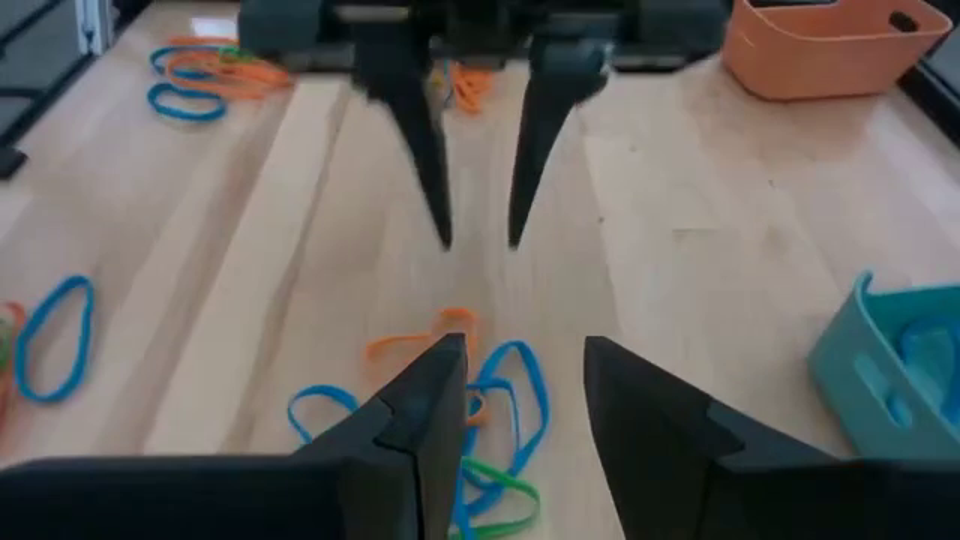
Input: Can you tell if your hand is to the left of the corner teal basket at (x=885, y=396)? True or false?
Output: true
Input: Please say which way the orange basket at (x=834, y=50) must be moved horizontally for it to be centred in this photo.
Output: left
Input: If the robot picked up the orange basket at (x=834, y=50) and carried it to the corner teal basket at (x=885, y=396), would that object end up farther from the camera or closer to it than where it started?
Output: closer
